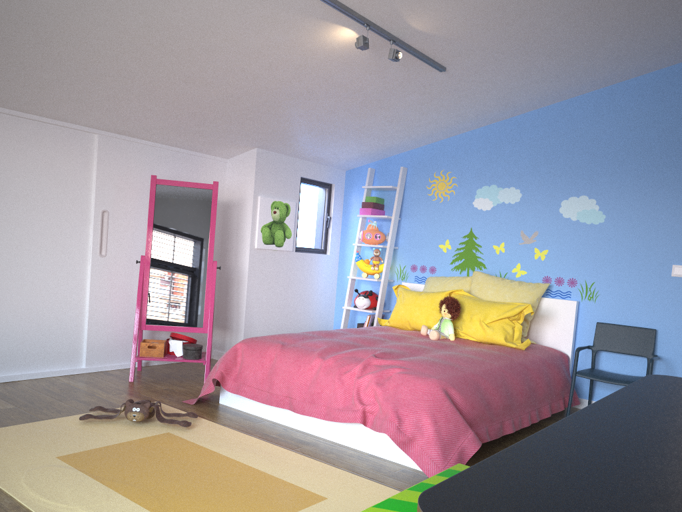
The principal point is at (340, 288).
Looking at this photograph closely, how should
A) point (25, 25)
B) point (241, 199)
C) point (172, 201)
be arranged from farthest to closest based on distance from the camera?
point (241, 199) > point (172, 201) > point (25, 25)

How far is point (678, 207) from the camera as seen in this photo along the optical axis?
406cm

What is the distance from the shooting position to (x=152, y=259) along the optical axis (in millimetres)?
4338

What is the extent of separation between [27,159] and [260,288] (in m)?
2.03

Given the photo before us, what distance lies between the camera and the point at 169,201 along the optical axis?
14.3 ft

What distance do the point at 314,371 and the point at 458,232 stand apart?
2330 mm

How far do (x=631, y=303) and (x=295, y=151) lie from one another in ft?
9.63

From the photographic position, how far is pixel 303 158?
5330mm

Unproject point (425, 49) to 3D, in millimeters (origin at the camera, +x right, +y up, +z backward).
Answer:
(504, 1416, -3500)

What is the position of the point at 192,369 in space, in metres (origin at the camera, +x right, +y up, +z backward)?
(-1.19, -0.65, -4.73)

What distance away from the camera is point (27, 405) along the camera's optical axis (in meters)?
3.42

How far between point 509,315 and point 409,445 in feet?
5.61

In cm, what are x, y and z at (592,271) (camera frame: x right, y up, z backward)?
(188, 13, -441)

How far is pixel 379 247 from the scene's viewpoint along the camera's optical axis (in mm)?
5561

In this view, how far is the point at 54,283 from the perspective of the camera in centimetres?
410

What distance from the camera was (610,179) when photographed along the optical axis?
4338 mm

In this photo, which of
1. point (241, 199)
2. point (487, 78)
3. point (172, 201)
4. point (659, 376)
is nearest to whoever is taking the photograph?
point (659, 376)

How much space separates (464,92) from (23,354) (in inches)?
140

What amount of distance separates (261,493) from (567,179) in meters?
3.39

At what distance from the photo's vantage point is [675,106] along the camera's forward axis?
13.4 ft

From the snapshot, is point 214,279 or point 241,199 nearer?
point 214,279

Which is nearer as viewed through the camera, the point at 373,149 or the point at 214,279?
the point at 214,279
